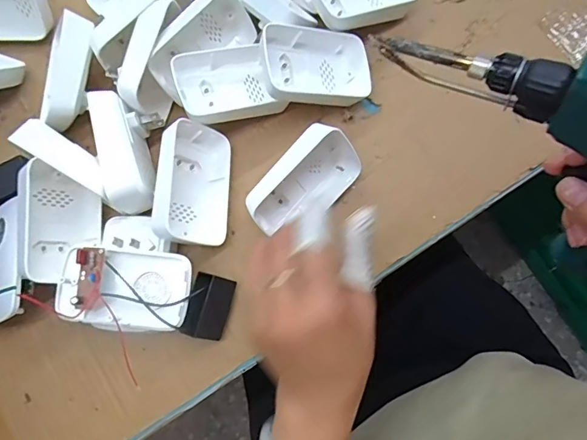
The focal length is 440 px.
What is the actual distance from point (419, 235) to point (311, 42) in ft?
0.618

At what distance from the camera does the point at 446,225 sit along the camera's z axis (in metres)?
0.372

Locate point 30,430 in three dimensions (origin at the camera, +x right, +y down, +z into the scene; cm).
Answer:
(-20.6, 16.4, 34.7)

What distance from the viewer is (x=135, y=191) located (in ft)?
1.093

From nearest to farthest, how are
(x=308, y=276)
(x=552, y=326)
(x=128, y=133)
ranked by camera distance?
1. (x=308, y=276)
2. (x=128, y=133)
3. (x=552, y=326)

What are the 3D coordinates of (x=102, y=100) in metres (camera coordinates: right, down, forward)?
(-0.148, -0.092, 0.344)

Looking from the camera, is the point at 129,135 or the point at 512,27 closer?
the point at 129,135

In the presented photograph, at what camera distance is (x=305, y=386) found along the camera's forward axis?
0.890 feet

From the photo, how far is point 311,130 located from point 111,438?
28.5 centimetres

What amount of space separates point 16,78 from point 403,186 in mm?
356

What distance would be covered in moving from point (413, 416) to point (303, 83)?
28.4cm

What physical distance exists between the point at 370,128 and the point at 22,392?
35.8cm

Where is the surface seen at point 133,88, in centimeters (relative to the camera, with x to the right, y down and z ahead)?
(-12.4, -10.1, 34.3)

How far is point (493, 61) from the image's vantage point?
0.225m

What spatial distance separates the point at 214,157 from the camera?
0.378 meters

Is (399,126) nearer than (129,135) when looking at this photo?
No

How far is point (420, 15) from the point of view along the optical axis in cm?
40.9

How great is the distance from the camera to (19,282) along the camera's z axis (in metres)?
0.331

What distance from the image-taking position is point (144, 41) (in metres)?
0.354

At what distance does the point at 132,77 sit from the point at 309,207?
0.595 feet

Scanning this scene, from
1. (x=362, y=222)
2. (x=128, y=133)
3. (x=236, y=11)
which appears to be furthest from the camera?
(x=236, y=11)

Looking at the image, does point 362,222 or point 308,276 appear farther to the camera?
point 362,222

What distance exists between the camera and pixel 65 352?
0.360 meters
